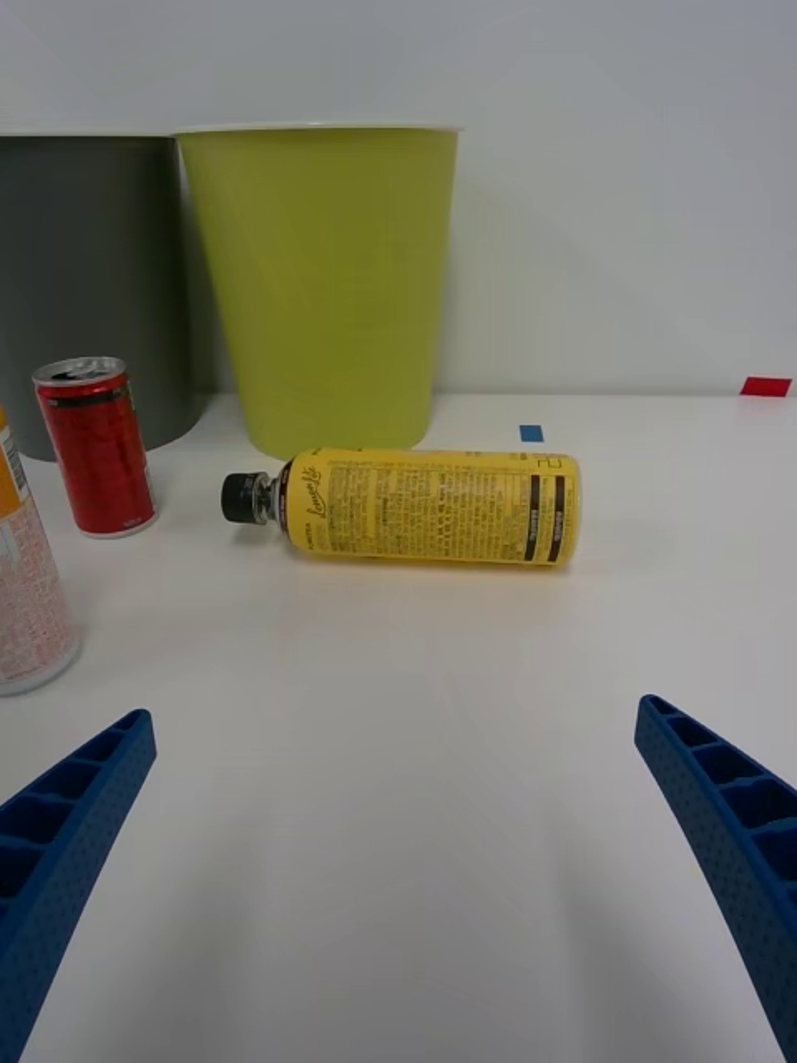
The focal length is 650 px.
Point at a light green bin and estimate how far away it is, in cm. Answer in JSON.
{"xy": [327, 283], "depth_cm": 43.5}
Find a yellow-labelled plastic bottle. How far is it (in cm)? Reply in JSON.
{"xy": [474, 507], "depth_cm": 35.3}
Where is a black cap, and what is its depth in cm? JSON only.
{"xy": [239, 492], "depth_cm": 38.7}
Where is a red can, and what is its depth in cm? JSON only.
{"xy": [92, 422], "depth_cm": 38.3}
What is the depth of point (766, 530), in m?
0.423
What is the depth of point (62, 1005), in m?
0.192
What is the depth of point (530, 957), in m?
0.202
